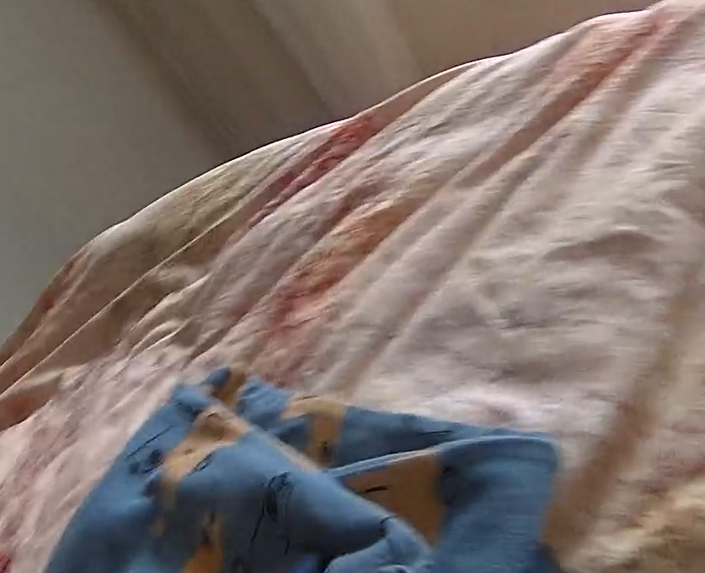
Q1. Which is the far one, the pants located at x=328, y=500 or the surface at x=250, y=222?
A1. The surface at x=250, y=222

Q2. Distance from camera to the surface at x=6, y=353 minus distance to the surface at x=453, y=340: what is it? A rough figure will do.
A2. 67cm

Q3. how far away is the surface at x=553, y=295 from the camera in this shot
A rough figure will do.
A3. 22cm

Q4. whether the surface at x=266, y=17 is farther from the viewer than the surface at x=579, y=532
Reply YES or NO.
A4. YES

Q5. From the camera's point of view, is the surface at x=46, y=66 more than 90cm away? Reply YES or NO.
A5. YES

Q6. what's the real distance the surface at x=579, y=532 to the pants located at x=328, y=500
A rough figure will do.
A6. 6cm

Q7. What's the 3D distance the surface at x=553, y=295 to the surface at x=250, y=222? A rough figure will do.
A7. 35cm

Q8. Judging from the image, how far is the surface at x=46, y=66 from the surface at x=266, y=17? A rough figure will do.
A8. 85cm

